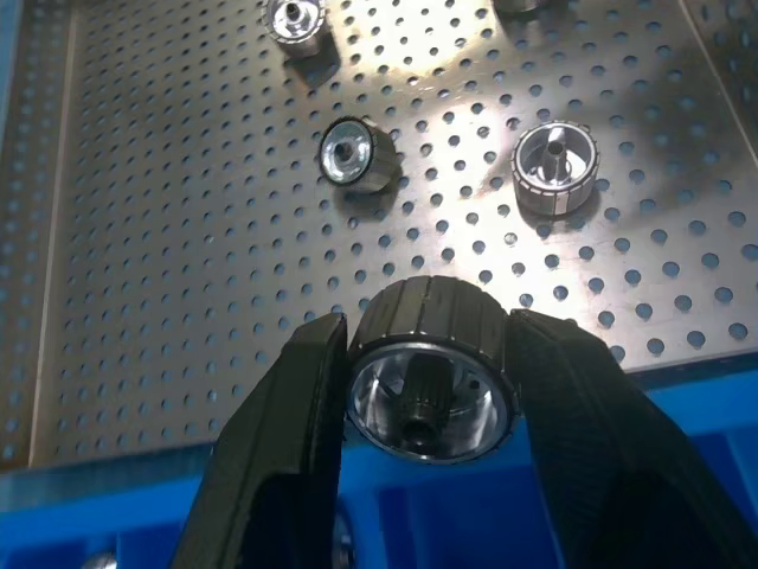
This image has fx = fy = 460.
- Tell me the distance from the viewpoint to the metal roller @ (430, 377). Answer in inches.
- I'd estimate 3.6 inches.
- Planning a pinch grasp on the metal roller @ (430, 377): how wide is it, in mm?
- Close to 30 millimetres.
